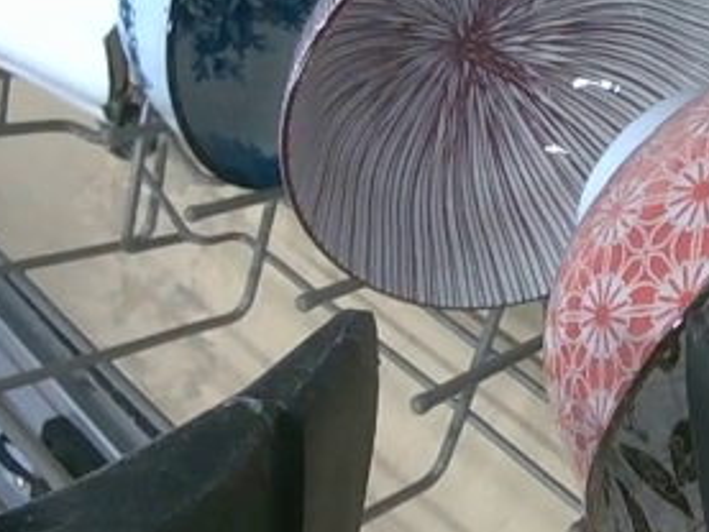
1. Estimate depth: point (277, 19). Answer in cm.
roughly 32.3 cm
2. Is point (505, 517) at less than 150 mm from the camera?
no
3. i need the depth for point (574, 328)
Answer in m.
roughly 0.167 m
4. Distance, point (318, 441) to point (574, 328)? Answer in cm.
roughly 7.1 cm
